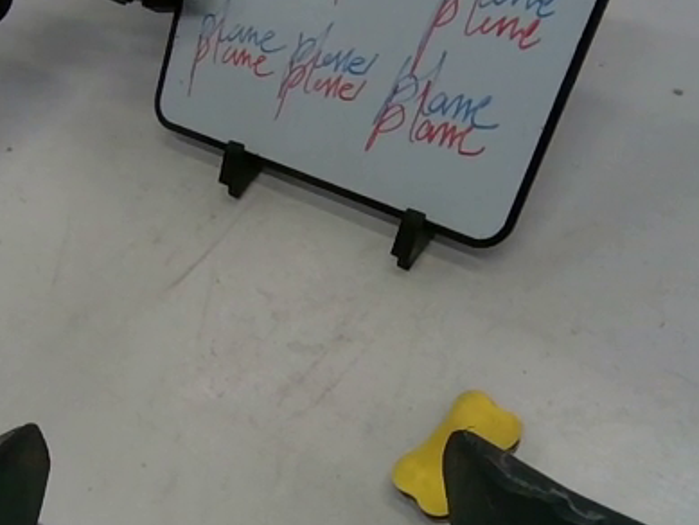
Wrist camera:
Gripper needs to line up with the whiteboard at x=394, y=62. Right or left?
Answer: right
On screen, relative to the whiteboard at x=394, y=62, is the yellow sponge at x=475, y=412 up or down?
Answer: down
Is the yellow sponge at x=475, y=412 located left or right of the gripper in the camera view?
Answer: right
